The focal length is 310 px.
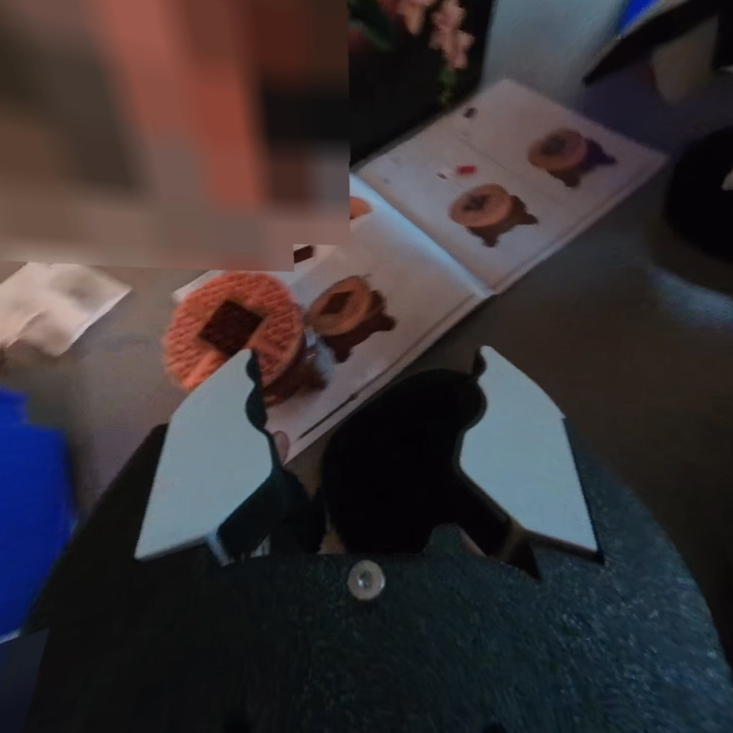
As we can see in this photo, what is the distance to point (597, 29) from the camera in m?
0.328

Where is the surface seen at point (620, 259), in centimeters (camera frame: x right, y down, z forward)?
(18.7, -7.8, 22.6)

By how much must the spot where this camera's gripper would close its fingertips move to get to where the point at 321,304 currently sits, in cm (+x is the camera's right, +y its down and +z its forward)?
(-3.5, -3.9, 9.5)

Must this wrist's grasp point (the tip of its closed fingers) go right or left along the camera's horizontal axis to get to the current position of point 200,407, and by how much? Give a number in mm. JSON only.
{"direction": "left", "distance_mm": 50}

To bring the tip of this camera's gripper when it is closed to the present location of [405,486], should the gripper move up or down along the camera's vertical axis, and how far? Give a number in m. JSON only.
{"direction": "down", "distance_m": 0.076}

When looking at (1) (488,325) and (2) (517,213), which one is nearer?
(1) (488,325)

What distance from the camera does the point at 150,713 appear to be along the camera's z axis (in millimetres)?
38

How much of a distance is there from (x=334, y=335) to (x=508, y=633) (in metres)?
0.200

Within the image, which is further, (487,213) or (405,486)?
(487,213)

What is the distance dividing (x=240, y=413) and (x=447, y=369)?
143 mm

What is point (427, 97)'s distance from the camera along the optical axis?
287 mm

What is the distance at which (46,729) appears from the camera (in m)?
0.040

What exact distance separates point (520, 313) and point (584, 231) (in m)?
0.091

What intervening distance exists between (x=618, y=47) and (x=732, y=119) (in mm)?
199

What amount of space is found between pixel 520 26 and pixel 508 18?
2.2 cm

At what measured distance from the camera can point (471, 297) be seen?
0.707 feet

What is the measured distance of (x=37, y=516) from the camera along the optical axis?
17.2cm

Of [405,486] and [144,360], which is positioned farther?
[144,360]

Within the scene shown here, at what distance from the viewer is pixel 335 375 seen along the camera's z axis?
21.7cm

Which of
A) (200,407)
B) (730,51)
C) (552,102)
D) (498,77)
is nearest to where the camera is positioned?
(200,407)

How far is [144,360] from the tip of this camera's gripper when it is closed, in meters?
0.195

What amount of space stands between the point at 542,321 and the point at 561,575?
197 millimetres

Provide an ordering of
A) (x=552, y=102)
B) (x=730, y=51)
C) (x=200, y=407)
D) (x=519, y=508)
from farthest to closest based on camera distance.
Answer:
1. (x=552, y=102)
2. (x=730, y=51)
3. (x=200, y=407)
4. (x=519, y=508)

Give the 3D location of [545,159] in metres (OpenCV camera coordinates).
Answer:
(0.157, -0.181, 0.269)

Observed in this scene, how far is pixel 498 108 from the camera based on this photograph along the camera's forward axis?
0.299 m

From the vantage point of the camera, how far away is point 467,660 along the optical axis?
41mm

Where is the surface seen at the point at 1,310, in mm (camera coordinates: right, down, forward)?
(-304, -47, 256)
